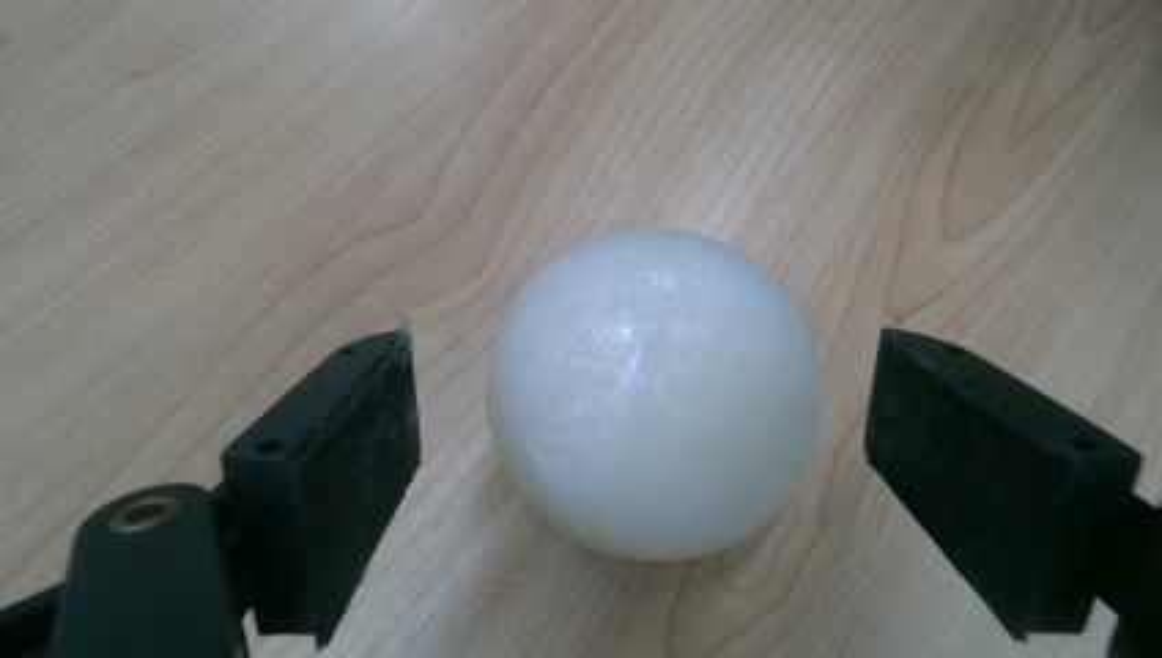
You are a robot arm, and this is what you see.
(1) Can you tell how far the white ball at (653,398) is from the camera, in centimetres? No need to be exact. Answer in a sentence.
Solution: The distance between the lens and the white ball at (653,398) is 10 centimetres.
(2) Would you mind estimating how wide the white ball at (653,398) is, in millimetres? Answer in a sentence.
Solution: Width-wise, the white ball at (653,398) comes in at 63 millimetres.
